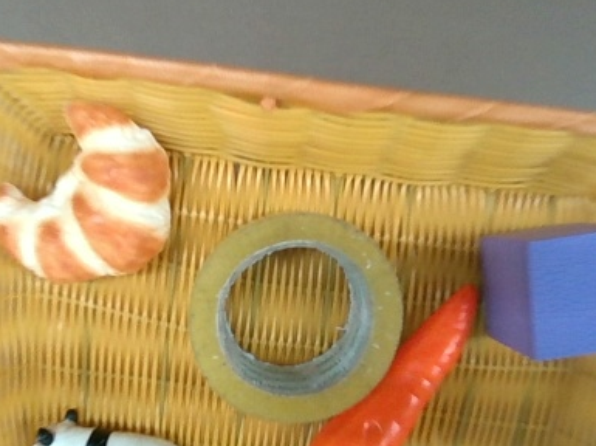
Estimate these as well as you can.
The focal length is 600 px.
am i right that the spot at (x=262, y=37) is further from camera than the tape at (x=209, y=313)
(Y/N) Y
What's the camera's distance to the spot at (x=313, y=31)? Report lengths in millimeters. 359 millimeters
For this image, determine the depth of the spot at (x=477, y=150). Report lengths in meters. 0.327 meters
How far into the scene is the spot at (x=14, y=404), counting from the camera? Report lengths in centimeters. 33.2 centimeters
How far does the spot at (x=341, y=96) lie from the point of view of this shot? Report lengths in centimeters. 29.7 centimeters
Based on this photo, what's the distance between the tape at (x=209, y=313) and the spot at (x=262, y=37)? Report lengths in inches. 6.4 inches
